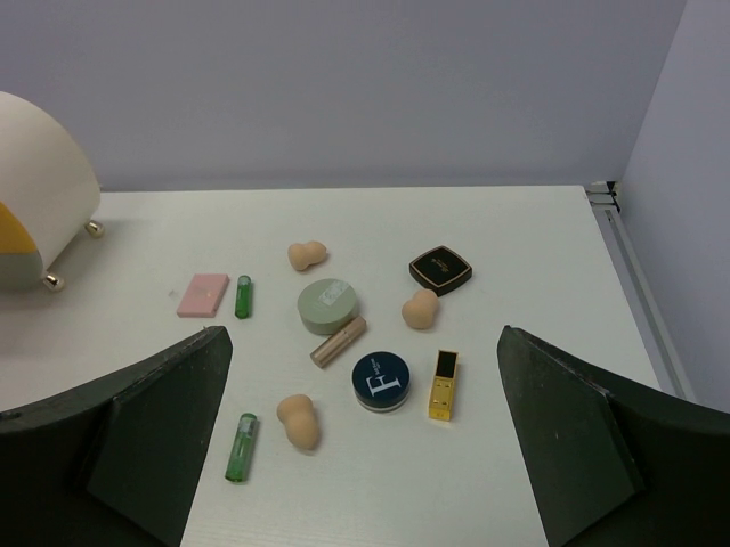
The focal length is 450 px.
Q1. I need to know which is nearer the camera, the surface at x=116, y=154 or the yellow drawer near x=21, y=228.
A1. the yellow drawer near x=21, y=228

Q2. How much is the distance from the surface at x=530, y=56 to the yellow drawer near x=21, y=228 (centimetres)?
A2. 72.4 centimetres

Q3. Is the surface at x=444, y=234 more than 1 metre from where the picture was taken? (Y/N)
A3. N

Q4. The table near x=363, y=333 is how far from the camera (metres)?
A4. 0.563 metres

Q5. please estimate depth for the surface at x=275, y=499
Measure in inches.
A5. 17.0 inches

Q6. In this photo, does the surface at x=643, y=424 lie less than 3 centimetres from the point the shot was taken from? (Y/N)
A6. N

